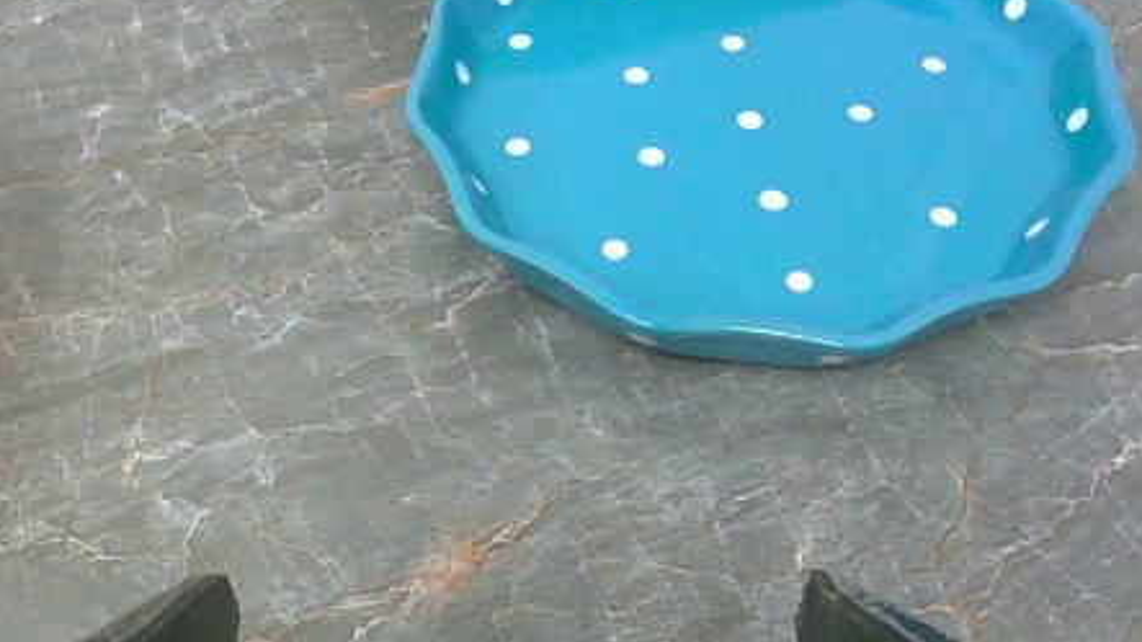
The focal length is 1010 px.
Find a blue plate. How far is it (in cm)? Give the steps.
Position in the image: (787, 122)
Opposite edges: (410, 113), (1129, 130)
Size in the image = √((1129 − 410)² + (130 − 113)²) = 719 px
Actual size ≈ 19.3 cm
Distance = focal length × actual size ÷ size in the image = 1010 × 19.3 ÷ 719 = 27.1 cm
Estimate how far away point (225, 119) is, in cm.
31.5
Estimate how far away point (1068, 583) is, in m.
0.23
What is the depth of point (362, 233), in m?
0.29
